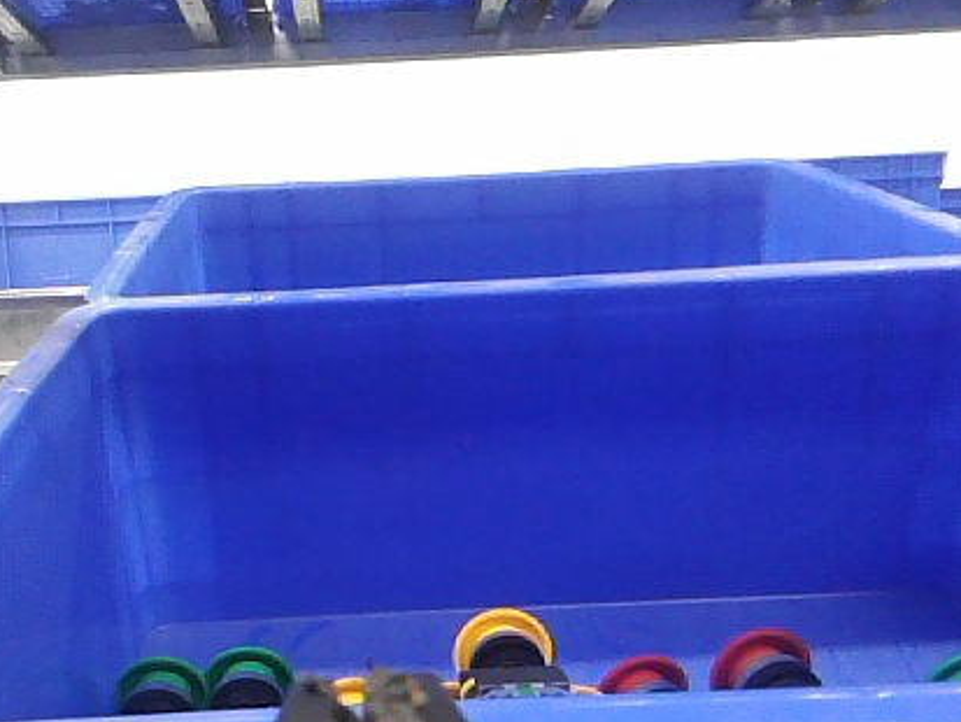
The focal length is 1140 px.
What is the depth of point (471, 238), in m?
0.771
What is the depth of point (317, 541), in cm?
52.7
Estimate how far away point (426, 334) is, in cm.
49.0
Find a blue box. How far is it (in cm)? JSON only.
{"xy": [757, 213], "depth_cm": 76.3}
